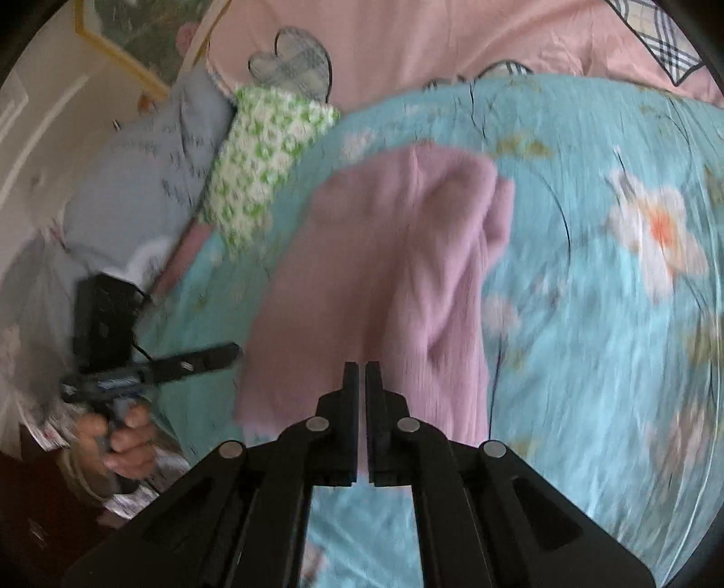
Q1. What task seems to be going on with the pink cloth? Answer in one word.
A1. Folding

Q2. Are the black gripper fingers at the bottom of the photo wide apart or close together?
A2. Close together, nearly shut

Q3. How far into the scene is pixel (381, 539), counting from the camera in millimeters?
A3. 143 millimetres

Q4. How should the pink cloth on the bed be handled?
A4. Pinch it gently by an edge and move it slowly so it doesn't bunch up.

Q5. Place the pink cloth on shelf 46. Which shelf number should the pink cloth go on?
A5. The pink cloth should go on shelf 46.

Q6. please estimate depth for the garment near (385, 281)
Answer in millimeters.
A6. 186 millimetres

